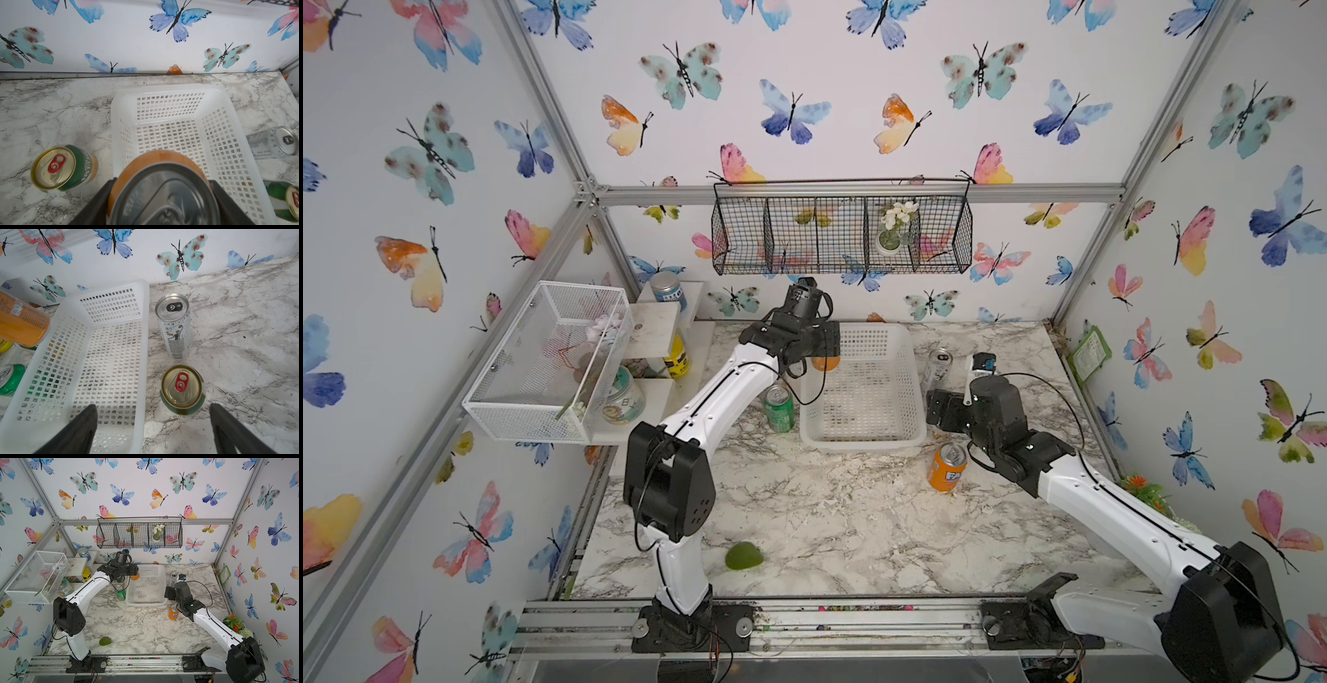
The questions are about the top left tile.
camera to the orange can at x=159, y=171 distance pls
Roughly is fine. 66 millimetres
Depth reading at pixel x=131, y=24? Roughly is fine. 285 millimetres
Along the optical axis, what's the offset from pixel x=128, y=178 to pixel x=282, y=72? Roughly is fine. 446 millimetres
So which is further, pixel x=174, y=128 or pixel x=213, y=187? pixel x=174, y=128
What's the distance to pixel x=38, y=140 from the camera position? Roughly is fine. 301 millimetres
Please compute the straight-line distance between pixel x=282, y=72 and the orange can at x=159, y=171. Roughly is fine. 764 millimetres
If you stretched a string from pixel x=131, y=24 straight to pixel x=174, y=128, how long would it be? Roughly is fine. 257 millimetres
Estimate depth: pixel x=81, y=9. Roughly is fine. 257 millimetres
